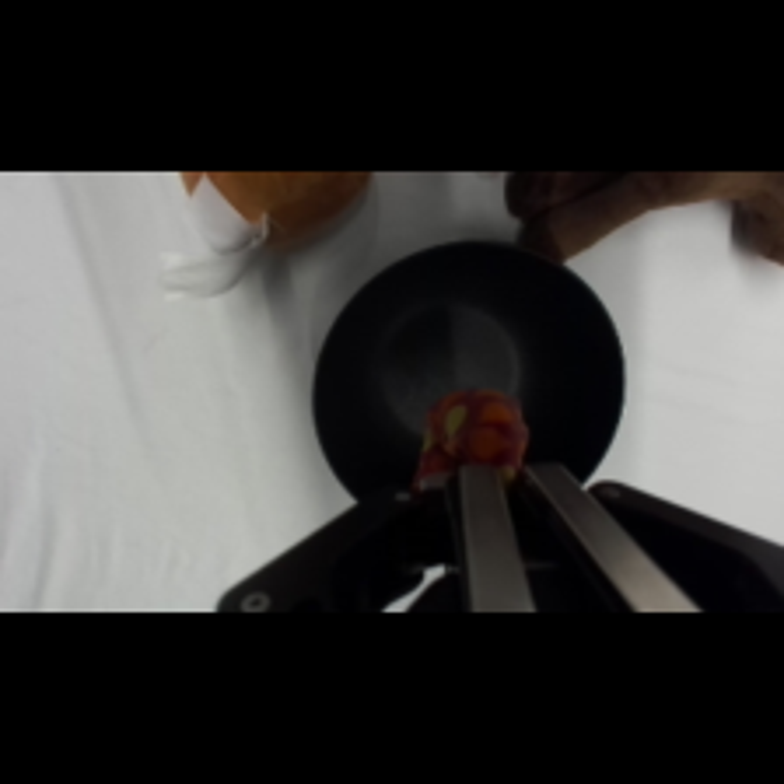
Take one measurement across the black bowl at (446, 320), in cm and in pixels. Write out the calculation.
Actual span ~ 16.9 cm
Edge pixels: (317, 375), (620, 355)
Apparent span = sqrt((620 - 317)**2 + (375 - 355)**2) = 304 px
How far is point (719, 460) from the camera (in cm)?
32.6
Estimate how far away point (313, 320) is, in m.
0.28
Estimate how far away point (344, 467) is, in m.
0.25
